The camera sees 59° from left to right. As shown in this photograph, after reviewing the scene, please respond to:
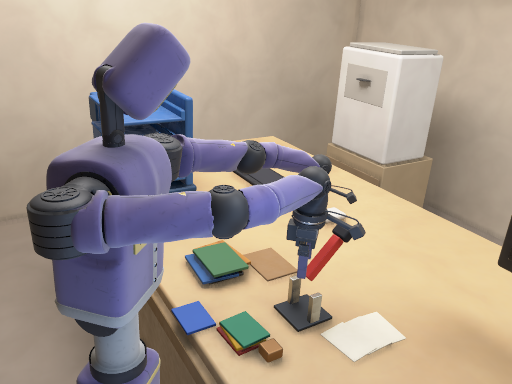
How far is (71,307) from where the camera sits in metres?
0.838

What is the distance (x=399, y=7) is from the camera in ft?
12.793

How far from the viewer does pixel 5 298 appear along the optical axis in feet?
8.195

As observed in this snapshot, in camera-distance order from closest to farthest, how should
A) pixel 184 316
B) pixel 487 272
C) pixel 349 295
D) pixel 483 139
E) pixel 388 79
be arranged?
pixel 184 316 → pixel 349 295 → pixel 487 272 → pixel 388 79 → pixel 483 139

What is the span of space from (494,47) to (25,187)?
3.515 m

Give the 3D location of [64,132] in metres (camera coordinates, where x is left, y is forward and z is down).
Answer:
(1.390, 3.314, -0.432)

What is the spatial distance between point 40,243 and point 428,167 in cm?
310.1

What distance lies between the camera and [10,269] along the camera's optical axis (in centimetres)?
275.5

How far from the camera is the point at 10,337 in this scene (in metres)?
2.224

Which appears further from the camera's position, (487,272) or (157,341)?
(157,341)

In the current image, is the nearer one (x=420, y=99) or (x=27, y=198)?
(x=420, y=99)

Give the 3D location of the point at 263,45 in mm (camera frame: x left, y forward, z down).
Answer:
(-64, 3899, -1251)

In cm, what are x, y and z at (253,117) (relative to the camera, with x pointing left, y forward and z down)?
(2.2, 410.9, -67.0)

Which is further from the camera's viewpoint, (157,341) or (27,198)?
(27,198)

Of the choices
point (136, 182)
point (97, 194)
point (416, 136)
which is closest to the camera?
point (97, 194)

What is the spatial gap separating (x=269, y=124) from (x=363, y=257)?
8.794 ft

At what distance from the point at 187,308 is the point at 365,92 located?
7.340 feet

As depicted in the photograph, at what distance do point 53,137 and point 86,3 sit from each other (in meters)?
0.957

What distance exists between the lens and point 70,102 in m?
3.261

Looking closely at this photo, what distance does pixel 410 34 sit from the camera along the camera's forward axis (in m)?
3.848

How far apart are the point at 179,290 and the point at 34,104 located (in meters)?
2.309

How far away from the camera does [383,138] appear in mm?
3041

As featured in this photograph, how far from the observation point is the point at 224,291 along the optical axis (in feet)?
4.808
